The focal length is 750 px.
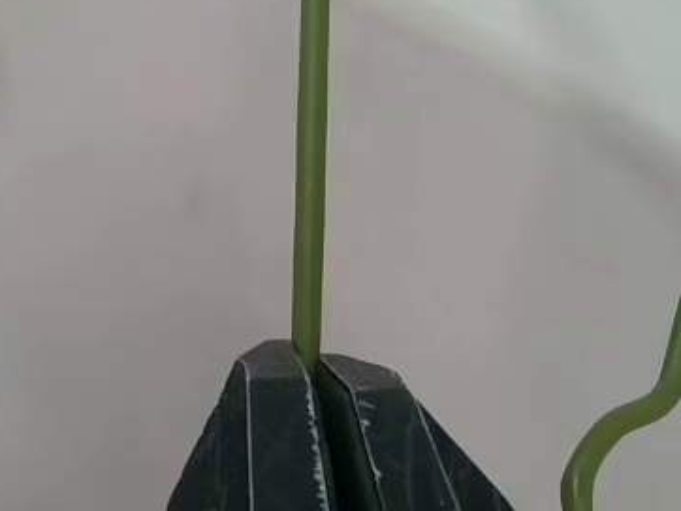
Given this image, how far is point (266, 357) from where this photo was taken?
82mm

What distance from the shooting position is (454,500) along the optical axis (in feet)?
0.216

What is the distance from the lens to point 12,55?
5.85 inches

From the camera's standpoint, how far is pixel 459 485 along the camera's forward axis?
6.8 cm

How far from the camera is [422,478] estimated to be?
0.219 ft

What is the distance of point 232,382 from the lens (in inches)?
3.02

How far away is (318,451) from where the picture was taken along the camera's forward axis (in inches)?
2.66

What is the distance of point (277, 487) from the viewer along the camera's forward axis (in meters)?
0.063

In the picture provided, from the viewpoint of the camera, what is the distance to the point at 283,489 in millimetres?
63

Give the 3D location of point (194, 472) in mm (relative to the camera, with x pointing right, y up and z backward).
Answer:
(-13, -20, -66)
